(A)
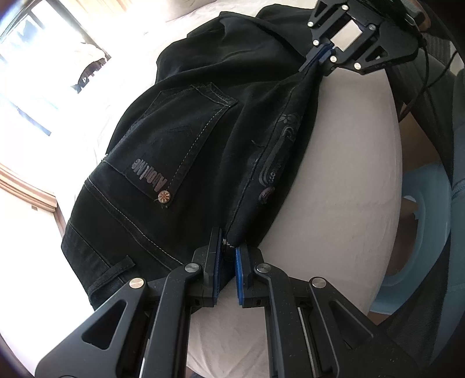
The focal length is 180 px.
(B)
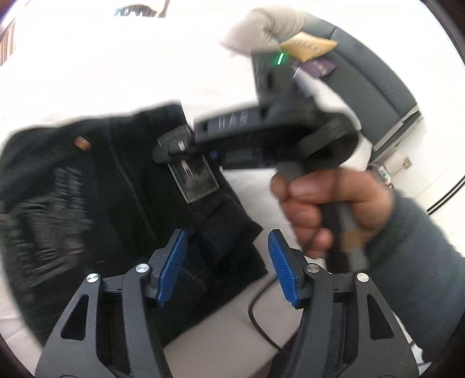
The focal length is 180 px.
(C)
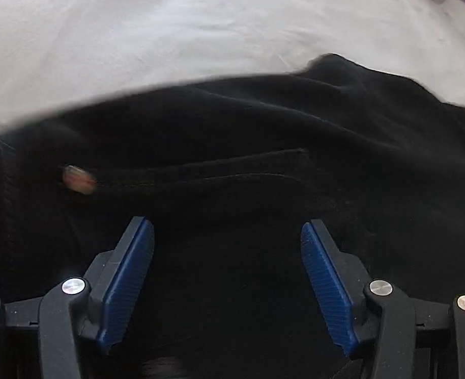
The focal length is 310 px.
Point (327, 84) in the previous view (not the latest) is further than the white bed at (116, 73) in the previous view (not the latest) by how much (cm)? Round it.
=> Roughly 83 cm.
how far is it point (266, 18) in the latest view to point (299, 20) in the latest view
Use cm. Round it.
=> Roughly 5 cm.
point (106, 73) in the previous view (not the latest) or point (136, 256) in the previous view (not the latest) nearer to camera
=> Point (136, 256) in the previous view (not the latest).
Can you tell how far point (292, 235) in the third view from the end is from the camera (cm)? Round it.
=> Roughly 12 cm.
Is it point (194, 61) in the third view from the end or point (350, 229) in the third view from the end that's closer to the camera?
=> Point (350, 229) in the third view from the end.
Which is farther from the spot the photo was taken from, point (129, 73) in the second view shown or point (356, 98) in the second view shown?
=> Point (356, 98) in the second view shown.
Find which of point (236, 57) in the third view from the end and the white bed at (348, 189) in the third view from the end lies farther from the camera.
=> Point (236, 57) in the third view from the end.
